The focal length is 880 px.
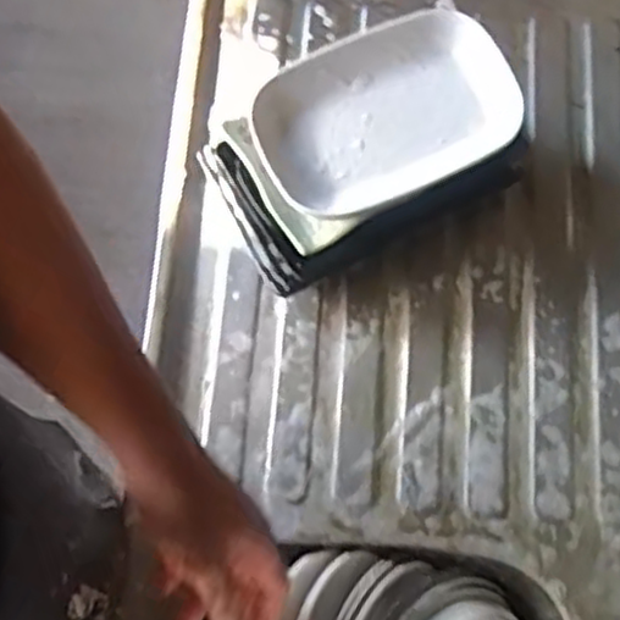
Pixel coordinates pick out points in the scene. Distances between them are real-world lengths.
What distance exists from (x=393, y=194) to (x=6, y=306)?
1.180ft

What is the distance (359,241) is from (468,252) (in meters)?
0.103

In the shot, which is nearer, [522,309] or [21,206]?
[21,206]

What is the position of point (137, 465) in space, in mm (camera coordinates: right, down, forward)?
(-102, 93, 524)

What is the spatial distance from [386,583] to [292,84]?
0.435 metres

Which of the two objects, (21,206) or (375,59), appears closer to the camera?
(21,206)

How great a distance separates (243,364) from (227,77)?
0.290 metres

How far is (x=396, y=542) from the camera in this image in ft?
2.380

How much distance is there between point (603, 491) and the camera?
0.734 metres

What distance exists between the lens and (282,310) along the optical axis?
789mm

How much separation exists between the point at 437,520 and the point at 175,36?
1.247 meters

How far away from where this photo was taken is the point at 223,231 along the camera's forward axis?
0.804 m

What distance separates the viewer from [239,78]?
873 mm

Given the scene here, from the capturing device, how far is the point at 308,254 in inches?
29.22

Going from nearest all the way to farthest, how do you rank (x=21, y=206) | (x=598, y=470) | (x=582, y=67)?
(x=21, y=206)
(x=598, y=470)
(x=582, y=67)

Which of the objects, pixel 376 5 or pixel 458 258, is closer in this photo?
pixel 458 258

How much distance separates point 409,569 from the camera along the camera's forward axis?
29.12 inches

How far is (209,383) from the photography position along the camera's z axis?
77.8 centimetres

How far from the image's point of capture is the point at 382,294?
79.1 centimetres

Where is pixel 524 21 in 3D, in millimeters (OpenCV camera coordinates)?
(218, -292, 897)

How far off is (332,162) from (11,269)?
1.117 ft

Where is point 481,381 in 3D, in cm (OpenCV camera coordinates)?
(15.3, 6.4, 77.4)

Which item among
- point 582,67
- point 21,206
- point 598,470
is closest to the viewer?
point 21,206
